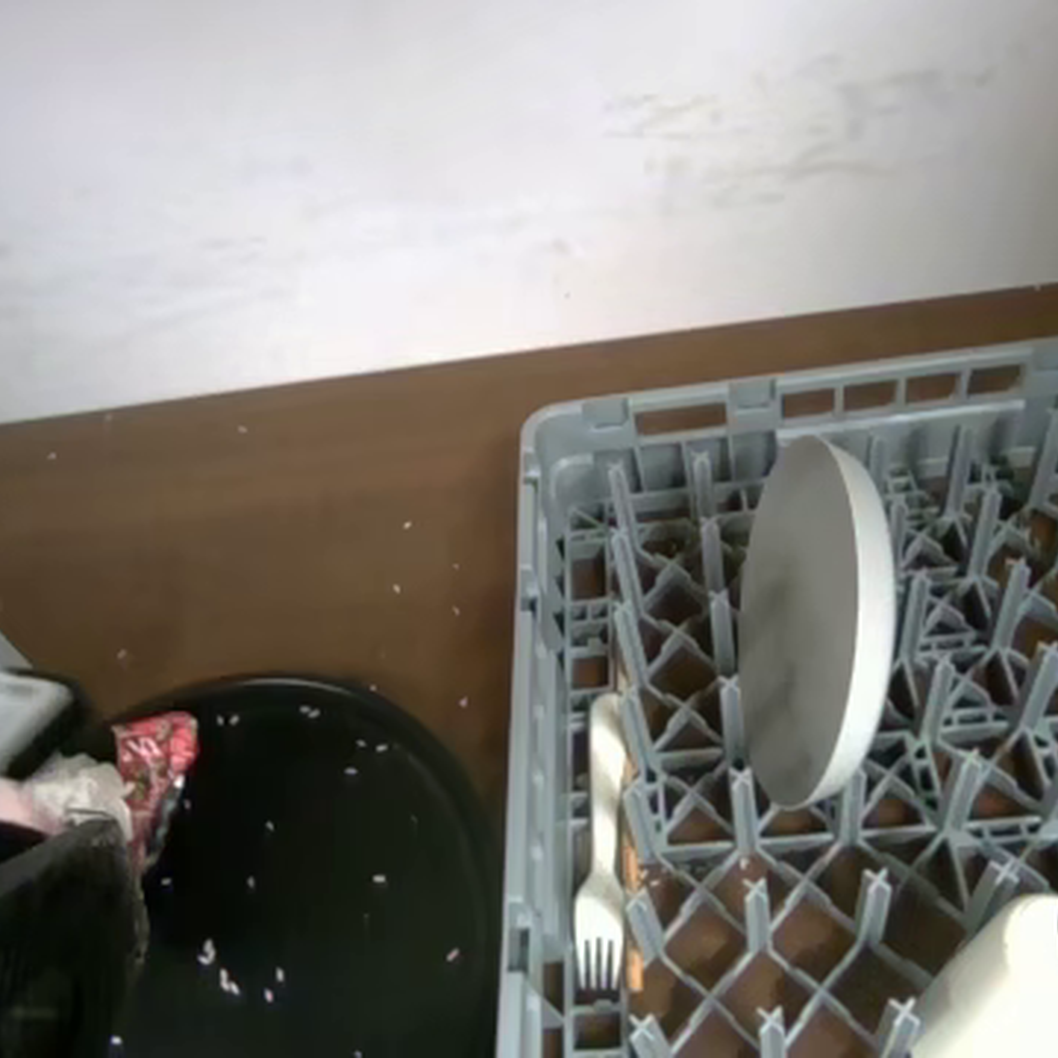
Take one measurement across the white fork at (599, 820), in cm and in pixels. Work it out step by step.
True size ≈ 15.4 cm
Opposite edges: (597, 989), (601, 698)
Size in pixels = sqrt((601 - 597)^2 + (989 - 698)^2) = 291 px
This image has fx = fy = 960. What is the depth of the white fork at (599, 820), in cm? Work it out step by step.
Distance = focal length * true size / size in pixels = 960 * 15.4 / 291 = 50.8 cm
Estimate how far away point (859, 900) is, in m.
0.487
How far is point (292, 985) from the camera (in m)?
0.512
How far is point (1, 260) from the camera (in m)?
0.762
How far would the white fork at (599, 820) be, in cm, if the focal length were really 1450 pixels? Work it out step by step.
Distance = focal length * true size / size in pixels = 1450 * 15.4 / 291 = 76.7 cm
